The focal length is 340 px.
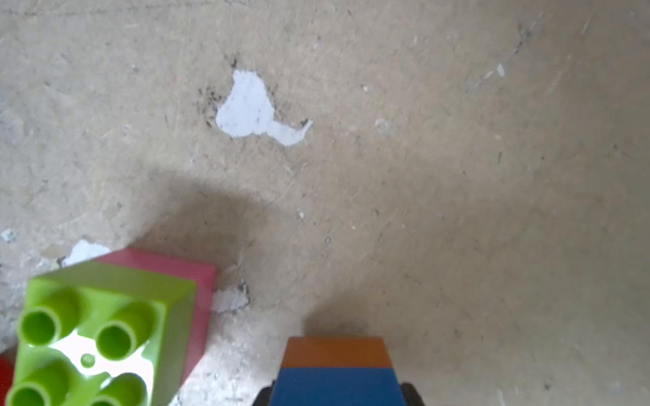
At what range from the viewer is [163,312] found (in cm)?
7.9

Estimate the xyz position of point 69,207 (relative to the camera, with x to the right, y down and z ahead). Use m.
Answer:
(-0.085, 0.001, 0.115)

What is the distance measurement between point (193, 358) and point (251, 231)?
0.041 metres

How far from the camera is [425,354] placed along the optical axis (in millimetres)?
119

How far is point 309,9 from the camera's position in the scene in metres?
0.114

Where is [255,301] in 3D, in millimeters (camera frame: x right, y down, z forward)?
(-24, 32, 118)

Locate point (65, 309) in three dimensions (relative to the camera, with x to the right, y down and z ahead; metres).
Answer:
(-0.057, 0.022, 0.075)

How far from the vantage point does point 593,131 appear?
118mm

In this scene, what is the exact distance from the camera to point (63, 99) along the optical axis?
0.114 meters

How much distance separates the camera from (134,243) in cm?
11.6

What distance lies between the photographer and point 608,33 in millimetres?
117

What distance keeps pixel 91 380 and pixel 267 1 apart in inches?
4.40

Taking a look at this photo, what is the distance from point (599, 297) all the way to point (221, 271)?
13.6 centimetres

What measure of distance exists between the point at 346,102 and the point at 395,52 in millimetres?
23

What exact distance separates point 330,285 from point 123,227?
7.3cm

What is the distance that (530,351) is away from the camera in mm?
120

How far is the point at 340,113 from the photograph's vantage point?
0.380 feet

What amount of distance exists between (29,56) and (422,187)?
0.444ft
